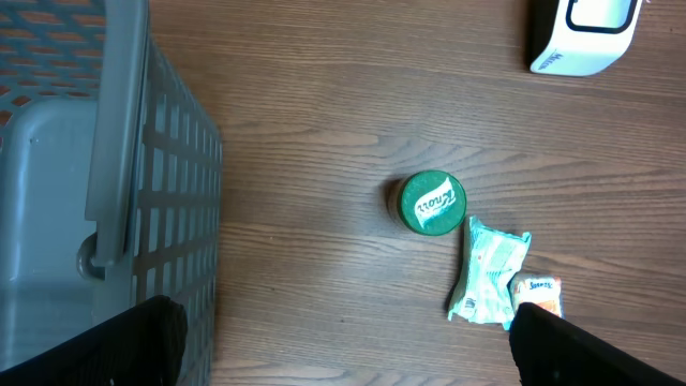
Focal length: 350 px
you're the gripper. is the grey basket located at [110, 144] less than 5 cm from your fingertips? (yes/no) no
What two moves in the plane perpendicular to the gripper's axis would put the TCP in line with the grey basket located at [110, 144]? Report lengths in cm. 9.9 cm left; 2.6 cm up
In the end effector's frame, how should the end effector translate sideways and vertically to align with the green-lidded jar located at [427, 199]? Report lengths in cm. 8.0 cm right; 8.1 cm down
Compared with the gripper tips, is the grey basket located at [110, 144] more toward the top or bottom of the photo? top
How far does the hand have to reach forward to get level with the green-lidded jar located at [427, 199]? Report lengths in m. 0.228 m
